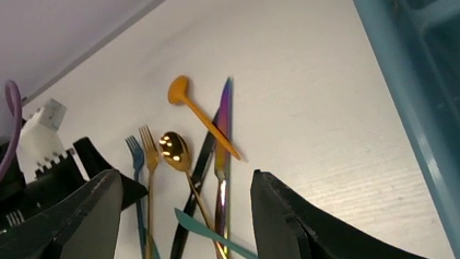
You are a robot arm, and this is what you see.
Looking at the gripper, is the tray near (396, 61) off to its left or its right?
right

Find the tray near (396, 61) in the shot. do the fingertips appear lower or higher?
lower

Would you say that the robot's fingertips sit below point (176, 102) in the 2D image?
yes

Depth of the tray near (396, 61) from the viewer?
about 286 millimeters

